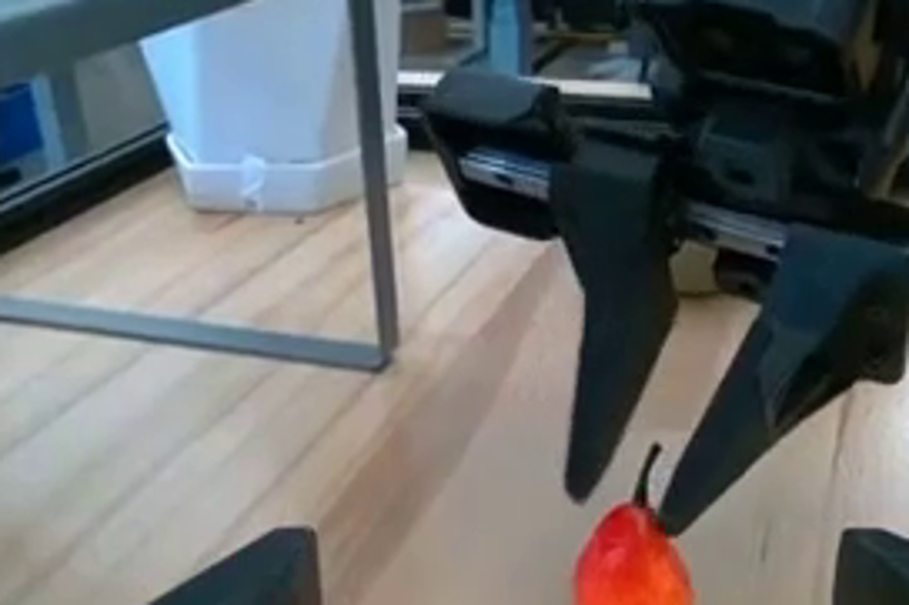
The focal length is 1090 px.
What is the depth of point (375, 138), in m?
0.36
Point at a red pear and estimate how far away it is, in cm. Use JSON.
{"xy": [636, 583], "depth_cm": 25.7}
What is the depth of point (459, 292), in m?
0.46
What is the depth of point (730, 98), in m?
0.26
